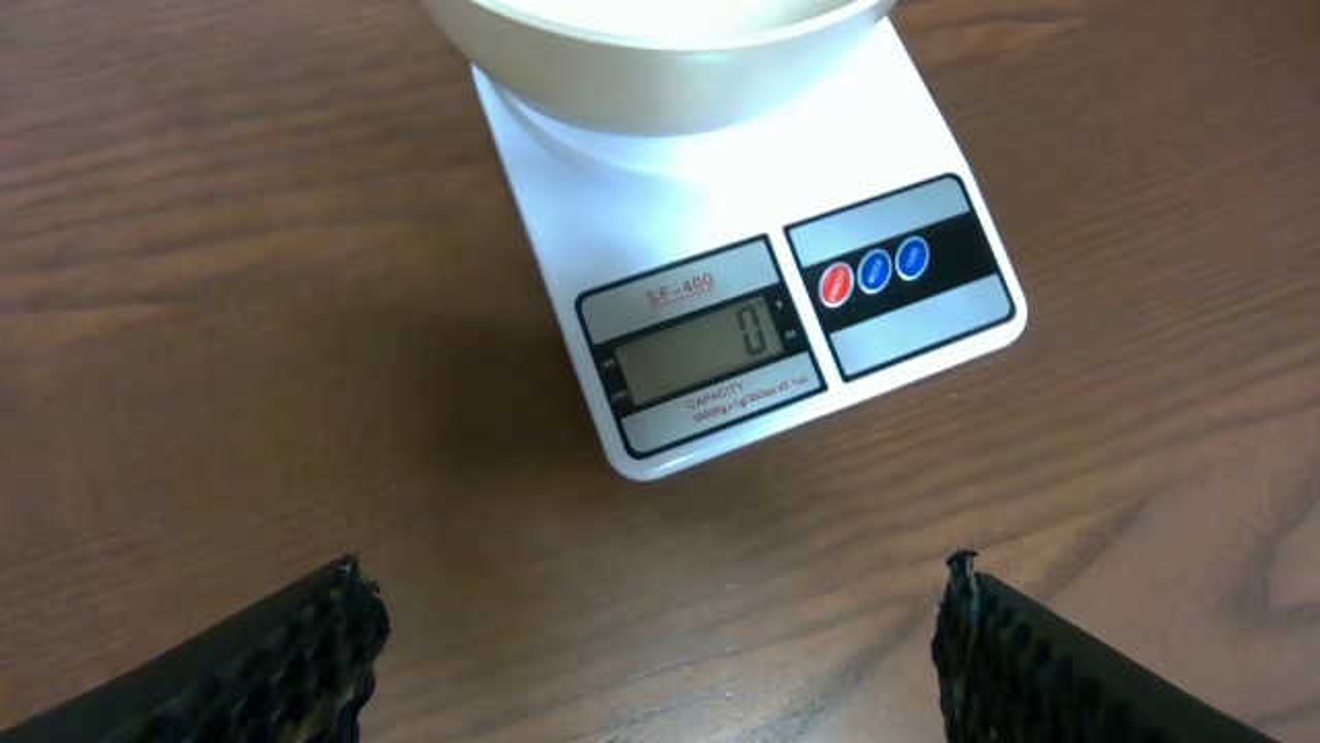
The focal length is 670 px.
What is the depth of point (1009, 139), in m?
0.263
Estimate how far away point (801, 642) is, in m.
0.210
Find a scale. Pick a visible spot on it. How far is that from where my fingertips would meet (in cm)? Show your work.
Where the fingertips would meet: at (658, 610), depth ~ 9.5 cm
Scale: at (772, 256), depth ~ 22.2 cm
Forward = object depth - fingertip depth = 22.2 - 9.5 = 12.7 cm
Right of the fingertips ~ 3.6 cm
Down from the fingertips ~ -7.2 cm
Distance = sqrt(forward**2 + right**2 + down**2) = sqrt(12.7**2 + 3.6**2 + (-7.2)**2) = 15.0 cm
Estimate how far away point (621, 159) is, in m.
0.216
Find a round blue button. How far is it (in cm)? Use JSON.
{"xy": [914, 250], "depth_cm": 22.6}
